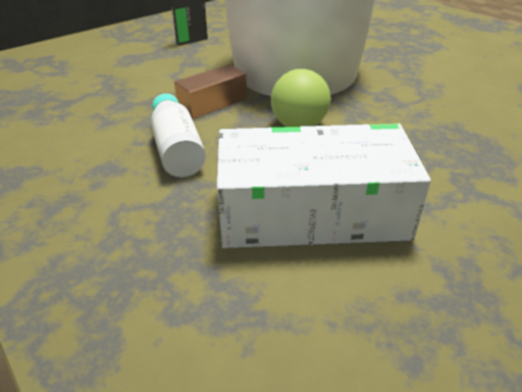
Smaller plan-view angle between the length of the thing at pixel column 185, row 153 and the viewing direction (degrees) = 18 degrees
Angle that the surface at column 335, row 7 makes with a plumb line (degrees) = 1 degree
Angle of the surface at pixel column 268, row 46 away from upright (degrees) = 4 degrees
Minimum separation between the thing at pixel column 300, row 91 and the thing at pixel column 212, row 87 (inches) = 2.3 inches
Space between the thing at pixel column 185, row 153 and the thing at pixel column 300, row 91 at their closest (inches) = 3.5 inches
